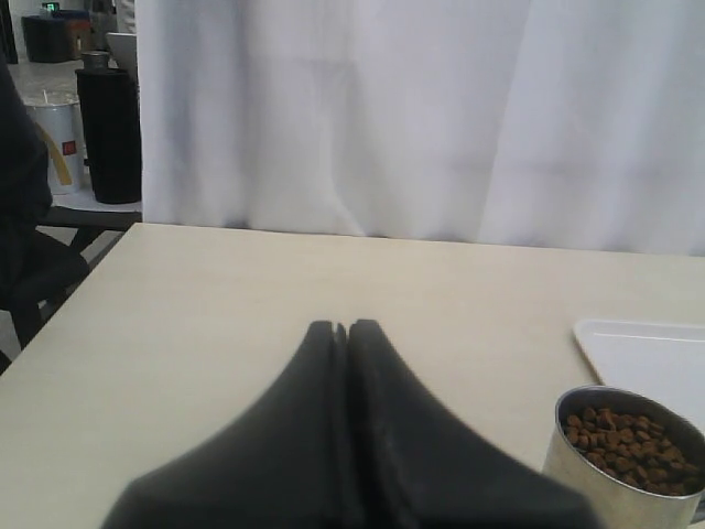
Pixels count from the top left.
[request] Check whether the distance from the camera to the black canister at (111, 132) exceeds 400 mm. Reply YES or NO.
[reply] YES.
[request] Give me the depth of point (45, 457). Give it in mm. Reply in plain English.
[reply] The range from the camera to point (45, 457) is 350 mm.
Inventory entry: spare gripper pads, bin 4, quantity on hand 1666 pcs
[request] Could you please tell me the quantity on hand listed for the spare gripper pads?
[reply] 1666 pcs
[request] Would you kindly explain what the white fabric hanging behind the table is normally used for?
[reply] A hanging cloth like this is normally used to screen off or divide a space.
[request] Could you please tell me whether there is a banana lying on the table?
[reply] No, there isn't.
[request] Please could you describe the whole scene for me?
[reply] A pale, mostly empty table stands in front of a white hanging cloth, with dark gripper fingers reaching in from the bottom. At the right are a metal cup filled with small brown pellets and a flat white tray. In the background on the left, part of a person in dark clothing and several containers can be seen.
